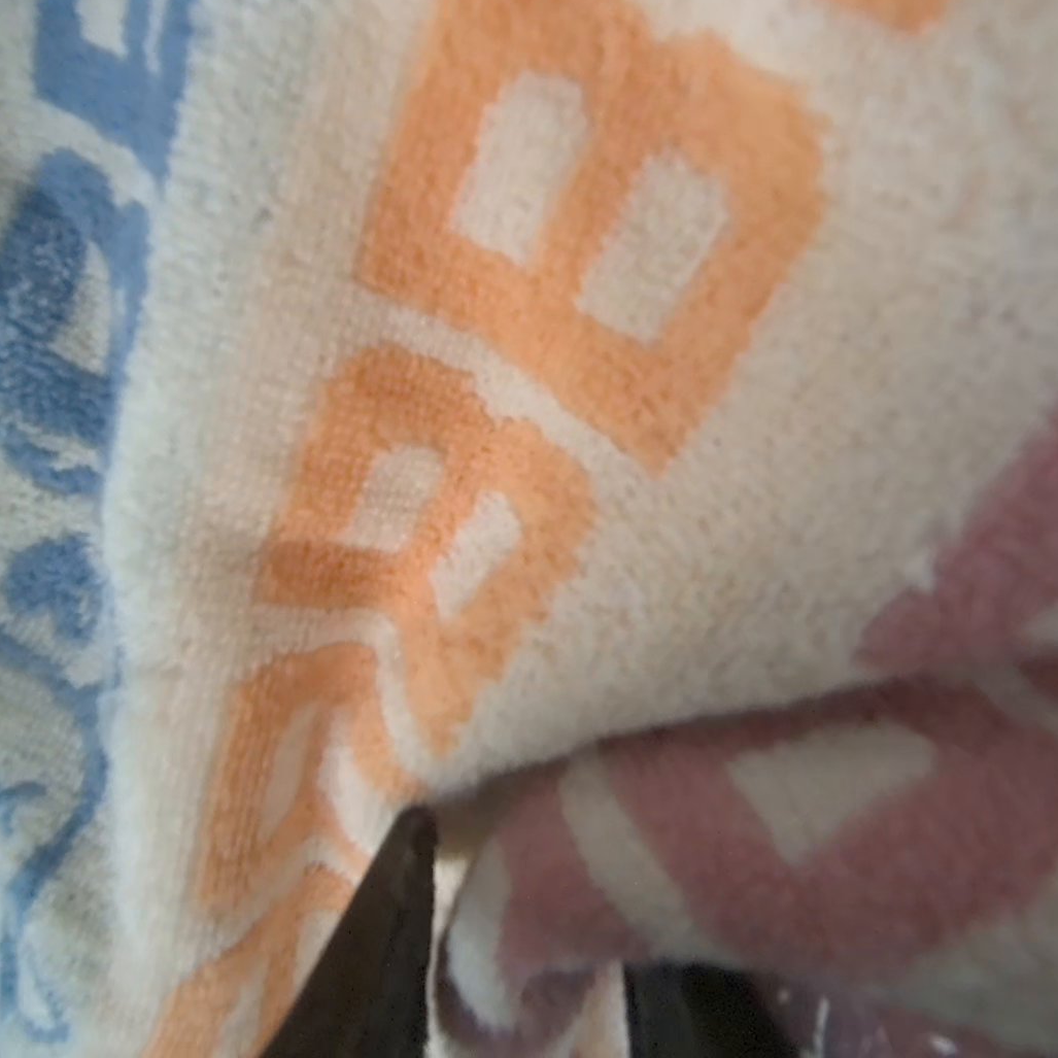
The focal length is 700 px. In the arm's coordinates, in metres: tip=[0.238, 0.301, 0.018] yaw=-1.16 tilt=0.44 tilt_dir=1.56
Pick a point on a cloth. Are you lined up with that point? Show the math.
Cloth: pixel (677, 343)
Spot straight below the gripper: (509, 842)
Offset right in the image ~ 0.020 m
Offset up in the image ~ 0.066 m
Image right, in the arm's axes = (cos(yaw), sin(yaw)) = (cos(-1.16), sin(-1.16)) = (0.399, -0.917)
Image up, in the arm's axes = (-sin(yaw), cos(yaw)) = (0.917, 0.399)
Move = offset right * image right + offset up * image up = 0.020 * (0.399, -0.917) + 0.066 * (0.917, 0.399) = (0.069, 0.008) m
Target = tip + move = (0.238, 0.301) + (0.069, 0.008) = (0.307, 0.309) m
Length of the move = sqrt(0.069**2 + 0.008**2) = 0.069 m
Lined up (within 0.02 m)? 0.069 >= 0.02, so no
